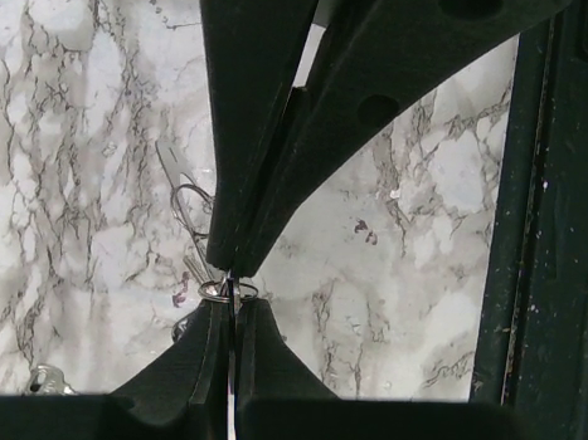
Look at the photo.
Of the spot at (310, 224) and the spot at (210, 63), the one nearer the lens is the spot at (210, 63).
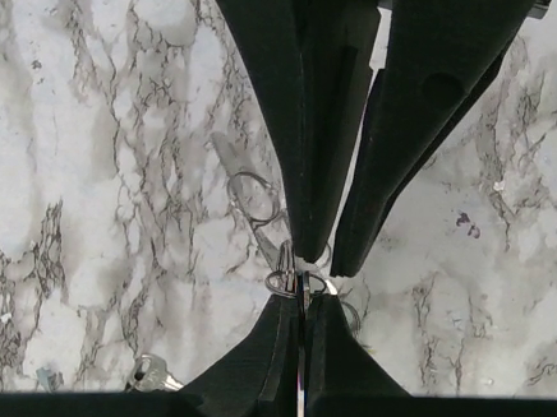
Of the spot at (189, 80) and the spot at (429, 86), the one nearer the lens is the spot at (429, 86).
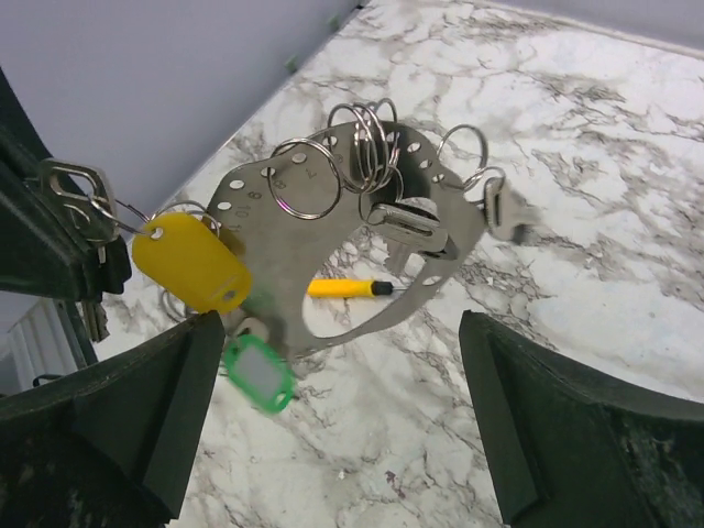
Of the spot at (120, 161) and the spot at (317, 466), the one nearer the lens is the spot at (317, 466).
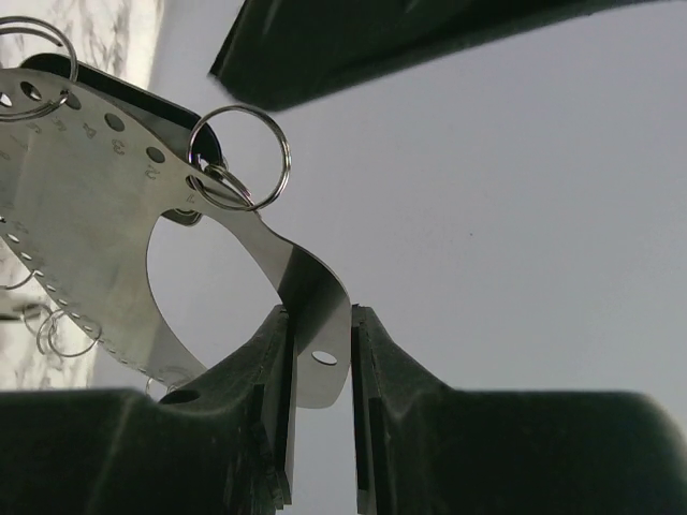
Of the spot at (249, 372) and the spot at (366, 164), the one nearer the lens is the spot at (249, 372).
